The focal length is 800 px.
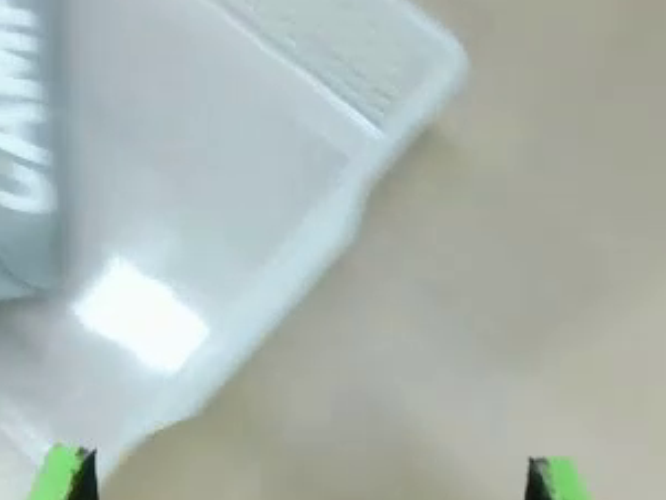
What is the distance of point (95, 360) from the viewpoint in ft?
0.956

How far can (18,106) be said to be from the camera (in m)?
0.262

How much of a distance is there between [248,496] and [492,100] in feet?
0.618

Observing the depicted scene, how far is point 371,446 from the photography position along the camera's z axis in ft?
0.968

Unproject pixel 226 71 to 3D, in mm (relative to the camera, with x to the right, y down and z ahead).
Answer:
(-43, -73, 318)

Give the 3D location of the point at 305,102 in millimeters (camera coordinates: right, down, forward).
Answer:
(-11, -60, 317)

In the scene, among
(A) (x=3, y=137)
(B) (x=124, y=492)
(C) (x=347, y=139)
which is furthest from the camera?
(C) (x=347, y=139)

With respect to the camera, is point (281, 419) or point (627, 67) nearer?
point (281, 419)

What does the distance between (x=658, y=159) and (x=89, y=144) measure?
24.2 cm

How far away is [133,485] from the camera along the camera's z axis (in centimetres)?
28.6

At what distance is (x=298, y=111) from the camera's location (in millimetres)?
316

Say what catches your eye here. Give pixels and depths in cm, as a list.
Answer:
- basket (217, 100): 31.6 cm

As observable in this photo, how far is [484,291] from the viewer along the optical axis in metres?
0.310

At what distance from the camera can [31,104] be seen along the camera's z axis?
265mm

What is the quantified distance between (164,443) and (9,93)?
142 mm

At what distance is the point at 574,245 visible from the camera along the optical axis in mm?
316

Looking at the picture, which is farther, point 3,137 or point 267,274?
point 267,274

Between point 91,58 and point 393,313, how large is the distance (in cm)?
16.3
